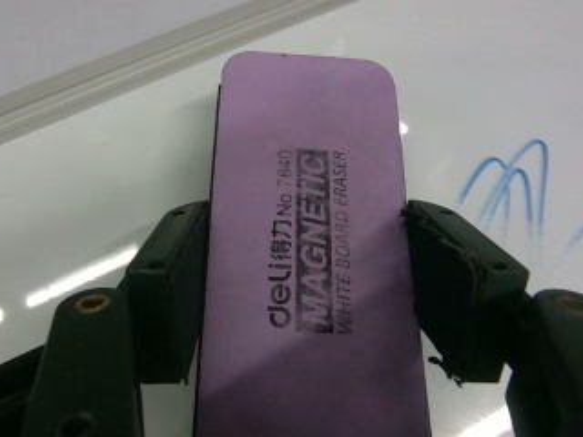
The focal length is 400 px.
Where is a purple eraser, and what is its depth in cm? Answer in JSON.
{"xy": [310, 354], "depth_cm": 8.0}
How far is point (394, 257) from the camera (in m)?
0.09
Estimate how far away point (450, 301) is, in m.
0.07
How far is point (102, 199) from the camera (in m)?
0.13
